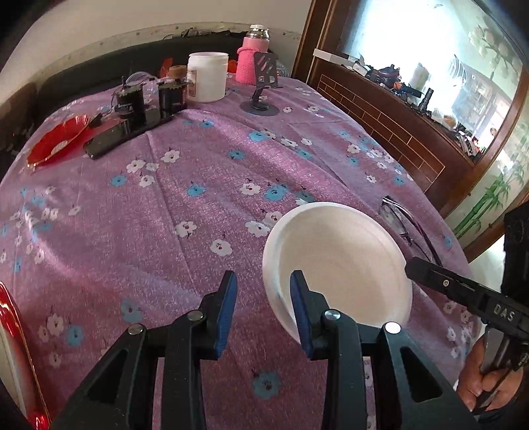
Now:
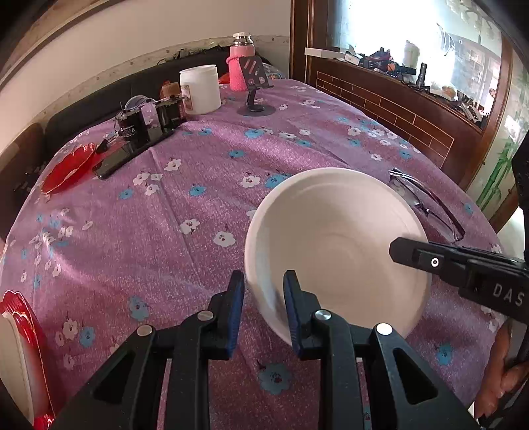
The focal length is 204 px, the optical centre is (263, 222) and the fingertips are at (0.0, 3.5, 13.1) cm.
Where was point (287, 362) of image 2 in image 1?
[278, 371]
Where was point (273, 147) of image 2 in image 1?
[276, 155]
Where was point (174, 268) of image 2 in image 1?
[169, 273]
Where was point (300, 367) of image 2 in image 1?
[289, 375]
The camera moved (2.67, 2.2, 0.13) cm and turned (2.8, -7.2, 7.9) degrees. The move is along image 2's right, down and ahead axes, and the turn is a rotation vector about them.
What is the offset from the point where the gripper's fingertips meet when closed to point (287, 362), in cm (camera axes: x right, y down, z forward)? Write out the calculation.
Same point in image 1: (278, 371)
Lens distortion: too large to triangulate
Estimated depth ≈ 12.3 cm
Right of the camera ≈ 1.7 cm
Down from the camera ≈ 10.2 cm
From the fingertips = (right, down, depth) - fingertips = (1.7, 10.2, 12.3) - (0.0, 3.5, 13.1) = (1.7, 6.7, -0.8) cm
Between the fingers? no
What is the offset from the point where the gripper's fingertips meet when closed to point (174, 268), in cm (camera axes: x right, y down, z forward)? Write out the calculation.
Same point in image 1: (169, 273)
Lens distortion: noticeable, but triangulation still works here
Without the rotation = (169, 273) rotated by (-2.8, 7.2, -7.9) degrees = (206, 292)
Disparity in x = 206 - 174 = 32 px
Pixels from centre = 206 - 263 = -57 px
Depth = (focal length × move right - pixels from centre × move ahead) / disparity = (204 × 2.67 - (-57) × 0.13) / 32 = (544.68 - (-7.41)) / 32 = 552.09 / 32 = 17.3 cm
Right of the camera ≈ -8.2 cm
Down from the camera ≈ 4.2 cm
From the fingertips = (right, down, depth) - fingertips = (-8.2, 4.2, 17.3) - (0.0, 3.5, 13.1) = (-8.2, 0.7, 4.2) cm
Between the fingers? no
